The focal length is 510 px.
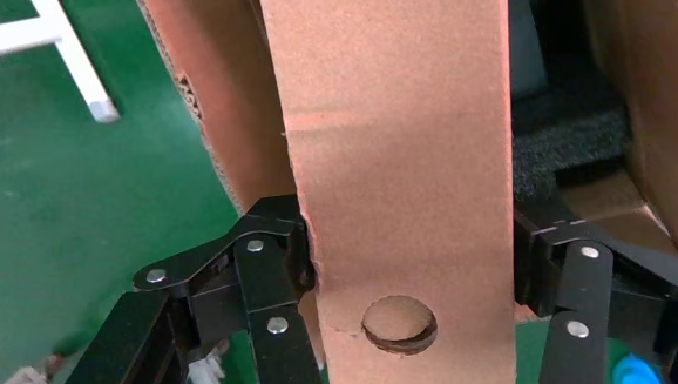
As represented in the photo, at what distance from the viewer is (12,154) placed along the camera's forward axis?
160.0 cm

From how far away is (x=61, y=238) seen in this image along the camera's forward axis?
1724mm

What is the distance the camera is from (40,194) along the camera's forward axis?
1.651m

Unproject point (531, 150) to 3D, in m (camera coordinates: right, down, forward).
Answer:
(0.157, -0.034, 0.407)

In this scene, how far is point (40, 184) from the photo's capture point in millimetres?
1632

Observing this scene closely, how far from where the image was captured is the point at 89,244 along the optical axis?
5.602 feet

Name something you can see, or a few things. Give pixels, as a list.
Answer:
- black foam [565, 127]
- carton [394, 150]

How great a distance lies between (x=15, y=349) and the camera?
2.065 meters

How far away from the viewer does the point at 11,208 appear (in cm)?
171.3

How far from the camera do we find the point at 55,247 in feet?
5.738

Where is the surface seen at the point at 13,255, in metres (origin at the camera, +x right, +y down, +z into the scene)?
(-1.126, 0.217, 1.814)
